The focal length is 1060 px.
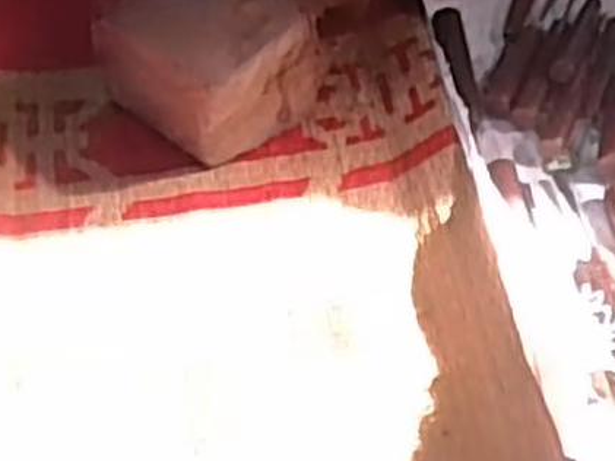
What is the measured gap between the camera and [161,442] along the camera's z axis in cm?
63.8

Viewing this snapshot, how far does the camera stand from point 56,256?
0.724 metres

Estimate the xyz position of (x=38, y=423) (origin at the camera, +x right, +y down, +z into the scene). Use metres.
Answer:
(-0.163, 0.118, 0.644)

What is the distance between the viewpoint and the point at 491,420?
0.629 m

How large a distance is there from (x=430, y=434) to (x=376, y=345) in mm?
70

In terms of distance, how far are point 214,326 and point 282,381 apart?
2.37 inches

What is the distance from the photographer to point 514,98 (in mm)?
781

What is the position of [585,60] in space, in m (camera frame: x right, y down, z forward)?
(0.212, -0.130, 0.804)

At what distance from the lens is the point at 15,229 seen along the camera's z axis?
73.5cm

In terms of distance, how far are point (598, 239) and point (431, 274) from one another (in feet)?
0.383

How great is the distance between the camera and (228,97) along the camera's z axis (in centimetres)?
71.5

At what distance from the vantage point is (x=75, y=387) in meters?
0.663

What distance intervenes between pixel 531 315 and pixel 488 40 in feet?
0.873

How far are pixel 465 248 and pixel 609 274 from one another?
9.6 centimetres

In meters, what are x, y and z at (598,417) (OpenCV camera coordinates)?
(0.174, 0.112, 0.623)

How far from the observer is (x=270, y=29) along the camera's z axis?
0.721 m

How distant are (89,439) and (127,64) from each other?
26.2 centimetres

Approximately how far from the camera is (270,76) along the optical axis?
28.81 inches

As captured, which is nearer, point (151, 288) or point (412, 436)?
point (412, 436)

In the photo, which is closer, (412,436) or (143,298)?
(412,436)
